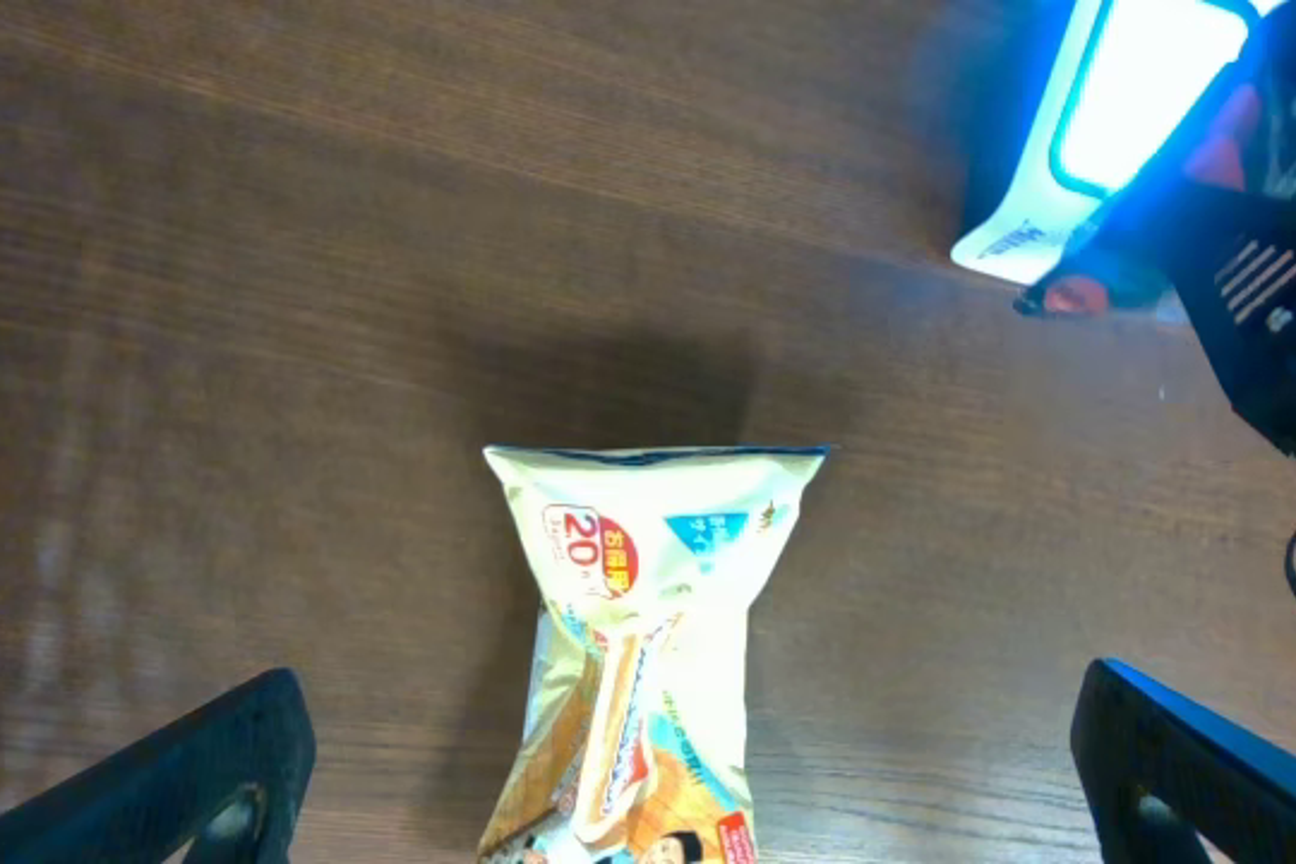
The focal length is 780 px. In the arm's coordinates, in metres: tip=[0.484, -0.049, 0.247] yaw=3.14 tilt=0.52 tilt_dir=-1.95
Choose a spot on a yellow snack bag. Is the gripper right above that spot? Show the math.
Yellow snack bag: pixel (656, 526)
Spot straight below the gripper: (587, 541)
Gap right in the picture ≈ 0.025 m
Gap up in the picture ≈ 0.004 m
Picture right, in the arm's axes = (cos(yaw), sin(yaw)) = (cos(3.14), sin(3.14)) = (-1.000, 0.002)
Picture up, in the arm's axes = (-sin(yaw), cos(yaw)) = (-0.002, -1.000)
Move = gap right × picture right + gap up × picture up = 0.025 × (-1.000, 0.002) + 0.004 × (-0.002, -1.000) = (-0.025, -0.004) m
Goal = tip + move = (0.484, -0.049) + (-0.025, -0.004) = (0.459, -0.053) m
Length of the move = √((-0.025)² + (-0.004)²) = 0.025 m
Lined up (within 0.02 m)? 0.025 ≥ 0.02, so no
